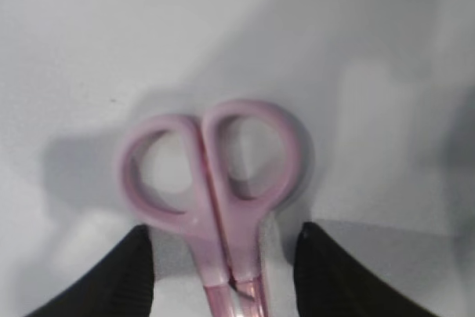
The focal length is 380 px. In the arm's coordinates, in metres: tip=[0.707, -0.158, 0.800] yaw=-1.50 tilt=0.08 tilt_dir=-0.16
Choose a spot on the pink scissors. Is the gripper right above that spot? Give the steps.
Pink scissors: pixel (213, 176)
Where the gripper would land: (222, 234)
Gap right in the picture ≈ -0.003 m
Gap up in the picture ≈ 0.020 m
Picture right, in the arm's axes = (cos(yaw), sin(yaw)) = (cos(-1.50), sin(-1.50)) = (0.071, -0.997)
Picture up, in the arm's axes = (-sin(yaw), cos(yaw)) = (0.997, 0.071)
Move = gap right × picture right + gap up × picture up = -0.003 × (0.071, -0.997) + 0.020 × (0.997, 0.071) = (0.020, 0.004) m
Goal = tip + move = (0.707, -0.158) + (0.020, 0.004) = (0.727, -0.154) m
Distance to move = √(0.020² + 0.004²) = 0.02040 m
Lined up (within 0.02 m)? 0.02040 ≥ 0.02, so no
